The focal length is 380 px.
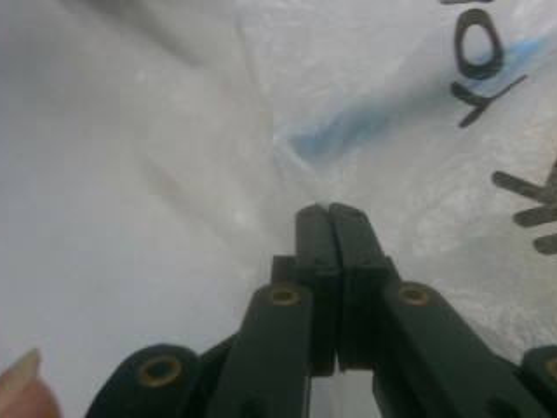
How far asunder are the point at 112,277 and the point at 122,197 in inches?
1.39

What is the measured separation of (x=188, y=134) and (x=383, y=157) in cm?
8.8

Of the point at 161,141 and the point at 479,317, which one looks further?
the point at 161,141

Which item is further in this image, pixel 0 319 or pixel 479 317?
pixel 0 319

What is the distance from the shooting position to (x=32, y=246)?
6.45 inches

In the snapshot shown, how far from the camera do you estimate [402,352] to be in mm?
61

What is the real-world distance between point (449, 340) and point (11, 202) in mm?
188

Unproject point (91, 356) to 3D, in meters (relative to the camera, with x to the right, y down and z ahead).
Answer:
(-0.069, 0.054, 0.142)

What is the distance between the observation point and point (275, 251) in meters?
0.147

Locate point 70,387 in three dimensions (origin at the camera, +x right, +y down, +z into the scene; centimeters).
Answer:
(-7.5, 6.4, 13.9)

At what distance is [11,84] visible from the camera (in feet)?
0.666

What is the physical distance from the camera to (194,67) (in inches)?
7.54

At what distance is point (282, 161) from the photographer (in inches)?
6.38

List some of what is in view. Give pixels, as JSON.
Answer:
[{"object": "film", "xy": [321, 171]}]

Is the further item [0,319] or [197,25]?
[197,25]

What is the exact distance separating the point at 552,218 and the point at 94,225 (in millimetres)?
174

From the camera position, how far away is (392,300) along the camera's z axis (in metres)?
0.068

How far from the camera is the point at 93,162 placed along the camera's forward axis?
17.6 cm
